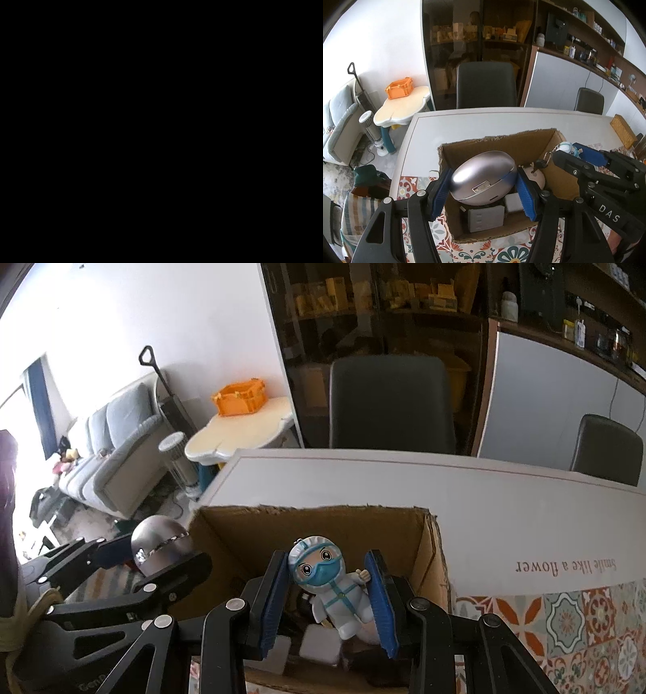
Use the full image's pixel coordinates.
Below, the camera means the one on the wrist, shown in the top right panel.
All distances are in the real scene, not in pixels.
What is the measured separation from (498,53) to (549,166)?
1.001m

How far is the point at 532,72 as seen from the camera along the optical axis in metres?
0.842

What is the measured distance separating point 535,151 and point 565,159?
0.172 m

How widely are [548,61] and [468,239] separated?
3.575 ft

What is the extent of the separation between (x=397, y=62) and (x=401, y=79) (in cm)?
22.5

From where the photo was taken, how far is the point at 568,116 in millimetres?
531

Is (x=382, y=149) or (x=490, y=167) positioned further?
(x=382, y=149)

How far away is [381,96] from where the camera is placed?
1.176m

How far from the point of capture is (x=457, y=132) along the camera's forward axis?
0.423 m

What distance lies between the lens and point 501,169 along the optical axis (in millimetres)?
99

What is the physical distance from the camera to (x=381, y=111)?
0.912 m

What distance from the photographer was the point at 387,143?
40.80 inches

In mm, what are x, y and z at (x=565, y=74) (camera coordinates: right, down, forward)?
(718, -552, 811)

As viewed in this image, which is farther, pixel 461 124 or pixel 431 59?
pixel 431 59

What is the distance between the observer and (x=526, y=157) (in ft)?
0.931

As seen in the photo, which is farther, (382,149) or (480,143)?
(382,149)

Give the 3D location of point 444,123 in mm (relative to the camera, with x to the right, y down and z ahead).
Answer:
(-144, -54, 452)
